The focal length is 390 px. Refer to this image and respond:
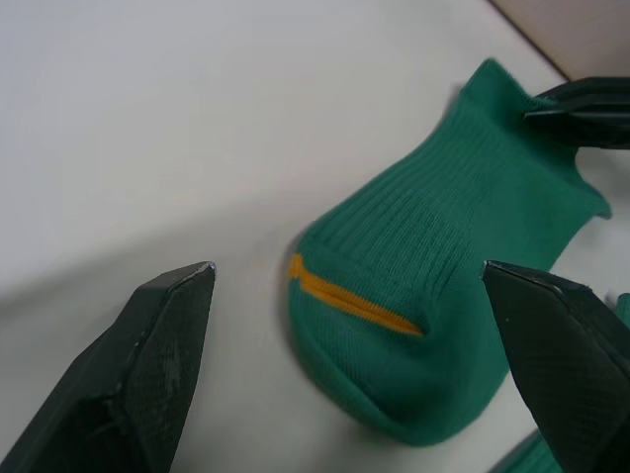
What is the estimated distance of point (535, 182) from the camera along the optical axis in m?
0.185

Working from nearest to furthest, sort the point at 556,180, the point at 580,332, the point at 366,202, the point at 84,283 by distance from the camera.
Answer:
1. the point at 580,332
2. the point at 84,283
3. the point at 366,202
4. the point at 556,180

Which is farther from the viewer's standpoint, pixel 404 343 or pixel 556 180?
pixel 556 180

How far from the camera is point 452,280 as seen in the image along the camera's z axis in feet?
0.413

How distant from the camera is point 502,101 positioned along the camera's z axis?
0.651ft

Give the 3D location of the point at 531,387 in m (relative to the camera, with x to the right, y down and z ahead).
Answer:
(0.044, 0.031, 0.078)

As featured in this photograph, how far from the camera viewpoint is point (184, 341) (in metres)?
0.077

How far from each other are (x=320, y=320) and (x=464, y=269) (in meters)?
0.056

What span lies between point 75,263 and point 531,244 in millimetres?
164

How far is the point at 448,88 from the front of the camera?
0.719 feet

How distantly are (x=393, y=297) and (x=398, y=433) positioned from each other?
1.44 inches

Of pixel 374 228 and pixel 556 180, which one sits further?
pixel 556 180

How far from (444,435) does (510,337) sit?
39 mm

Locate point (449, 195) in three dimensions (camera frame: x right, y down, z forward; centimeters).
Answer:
(5.3, -1.6, 15.4)

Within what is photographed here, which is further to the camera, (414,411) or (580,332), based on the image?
(414,411)

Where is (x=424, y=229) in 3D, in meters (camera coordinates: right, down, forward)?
(0.038, -0.003, 0.135)

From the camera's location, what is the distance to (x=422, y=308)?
0.380 feet

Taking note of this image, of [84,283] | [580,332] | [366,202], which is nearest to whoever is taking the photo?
[580,332]

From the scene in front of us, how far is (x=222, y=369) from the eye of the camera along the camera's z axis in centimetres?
9.8

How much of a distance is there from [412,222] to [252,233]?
55 millimetres

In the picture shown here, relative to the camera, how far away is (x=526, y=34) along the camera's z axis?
309 mm

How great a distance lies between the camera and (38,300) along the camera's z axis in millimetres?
91

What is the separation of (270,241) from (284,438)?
54 millimetres
